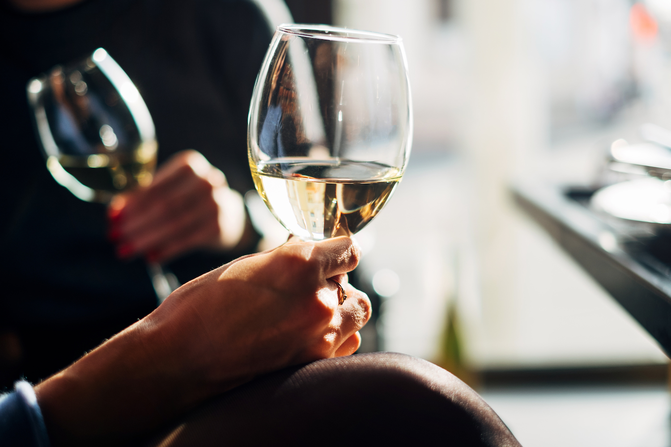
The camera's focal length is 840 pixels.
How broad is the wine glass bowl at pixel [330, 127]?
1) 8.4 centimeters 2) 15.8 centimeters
1
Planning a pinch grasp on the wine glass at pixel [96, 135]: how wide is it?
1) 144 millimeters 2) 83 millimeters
2
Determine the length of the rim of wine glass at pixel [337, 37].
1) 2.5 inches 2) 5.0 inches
1
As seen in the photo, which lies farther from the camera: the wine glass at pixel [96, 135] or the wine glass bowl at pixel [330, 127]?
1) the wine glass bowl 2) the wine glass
2
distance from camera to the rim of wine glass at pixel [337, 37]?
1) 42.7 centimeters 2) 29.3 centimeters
1
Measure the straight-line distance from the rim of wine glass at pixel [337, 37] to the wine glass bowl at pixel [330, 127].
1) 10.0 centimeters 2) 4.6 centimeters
2
